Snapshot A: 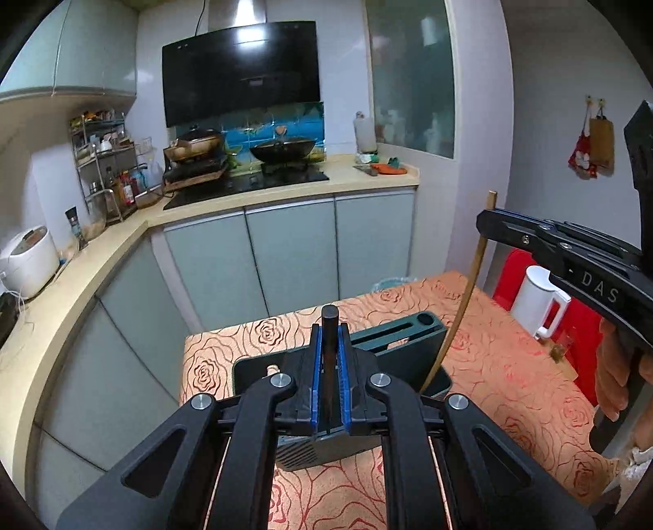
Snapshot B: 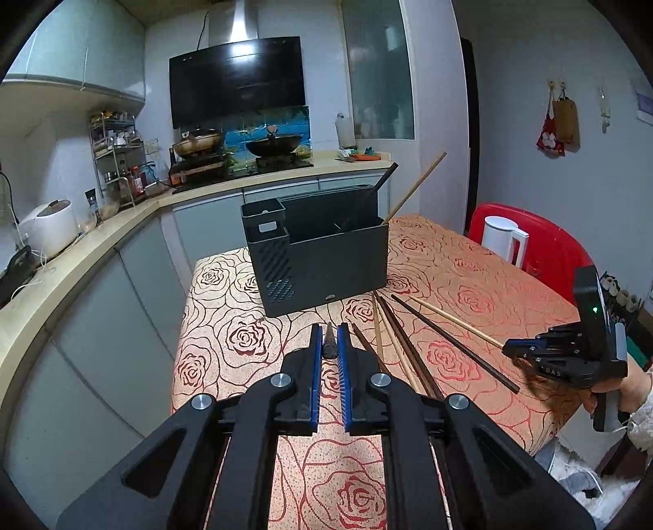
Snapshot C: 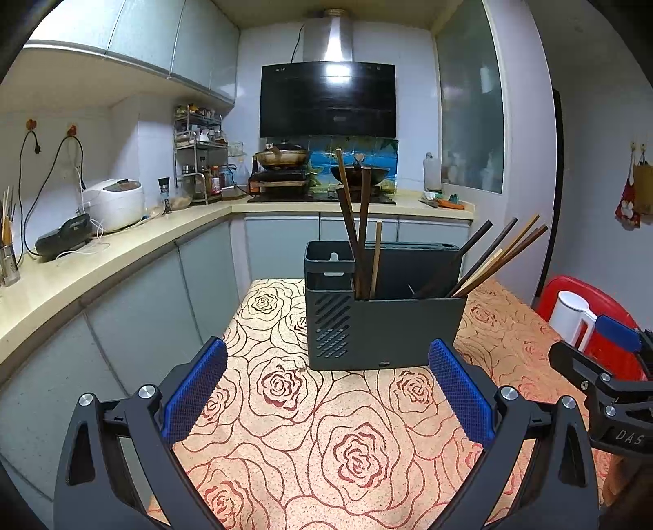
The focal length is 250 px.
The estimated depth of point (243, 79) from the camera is 131.4 centimeters.
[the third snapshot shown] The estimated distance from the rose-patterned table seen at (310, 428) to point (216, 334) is 93.5 centimeters.
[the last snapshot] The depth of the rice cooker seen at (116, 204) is 69.2 centimeters.
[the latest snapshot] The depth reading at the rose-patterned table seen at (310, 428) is 24.2 centimeters.
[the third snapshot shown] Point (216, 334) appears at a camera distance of 103.7 centimeters.
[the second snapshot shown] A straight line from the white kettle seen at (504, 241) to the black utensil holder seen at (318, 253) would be 71.4 centimeters long.
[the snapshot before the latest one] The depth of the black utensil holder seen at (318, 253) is 35.2 centimeters.
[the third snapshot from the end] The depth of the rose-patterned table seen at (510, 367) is 33.2 centimeters.
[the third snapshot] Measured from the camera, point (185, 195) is 119.5 centimeters away.
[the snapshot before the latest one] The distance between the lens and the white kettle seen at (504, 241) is 69.9 centimeters.
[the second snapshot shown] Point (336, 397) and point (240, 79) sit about 165.4 centimeters from each other.
